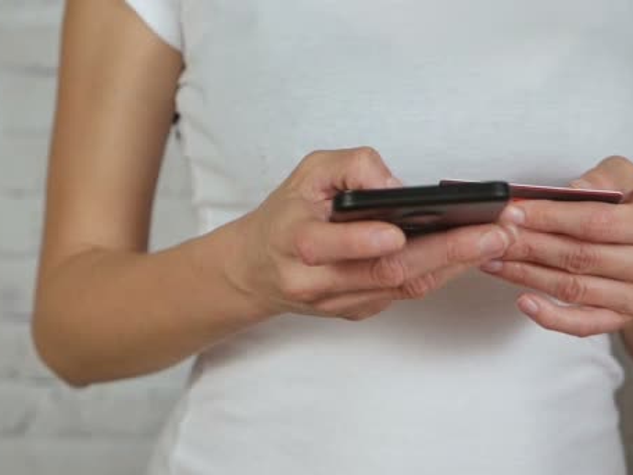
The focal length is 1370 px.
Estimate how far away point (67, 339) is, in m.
0.797
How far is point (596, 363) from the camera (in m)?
0.765
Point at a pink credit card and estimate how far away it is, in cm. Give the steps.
Location: (551, 192)
Edges: (439, 184), (622, 199)
Size in the image = sqrt((622 - 439)^2 + (199 - 184)^2) = 184 px
Real size ≈ 8.2 cm
Depth = focal length * real size / size in the image = 1370 * 8.2 / 184 = 61.1 cm
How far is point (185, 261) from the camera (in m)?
0.716
